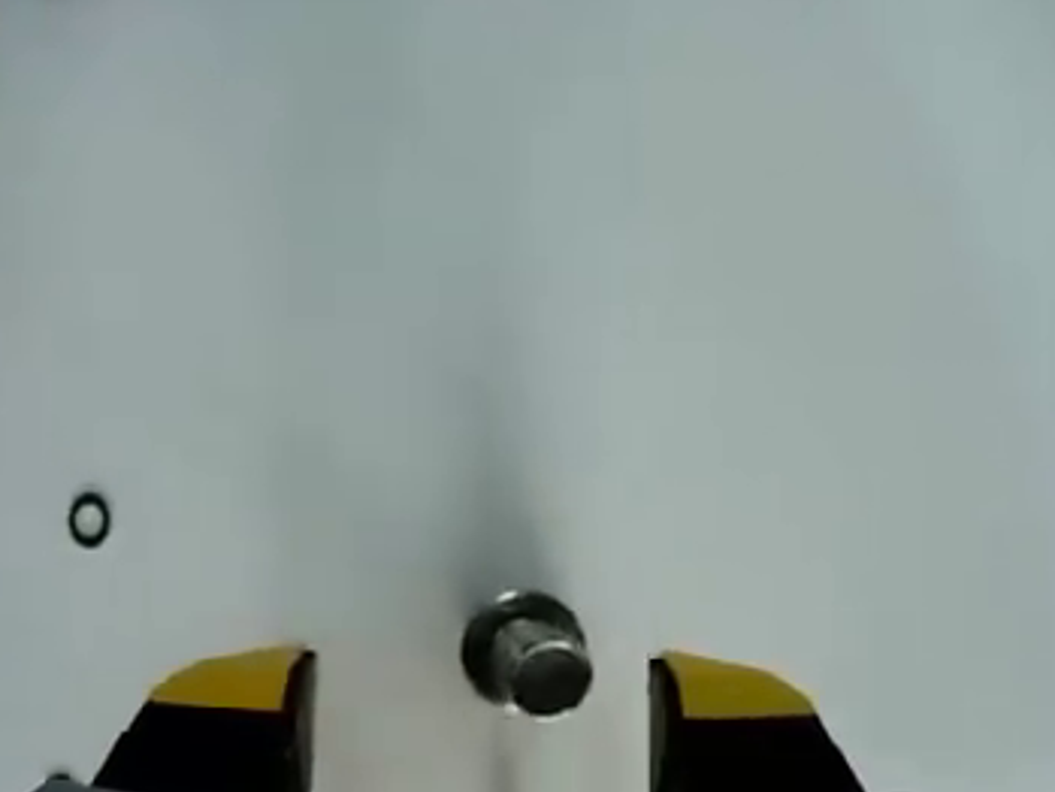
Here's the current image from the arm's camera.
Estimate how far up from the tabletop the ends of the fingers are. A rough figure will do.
2 in.

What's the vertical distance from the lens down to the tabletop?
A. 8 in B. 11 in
A

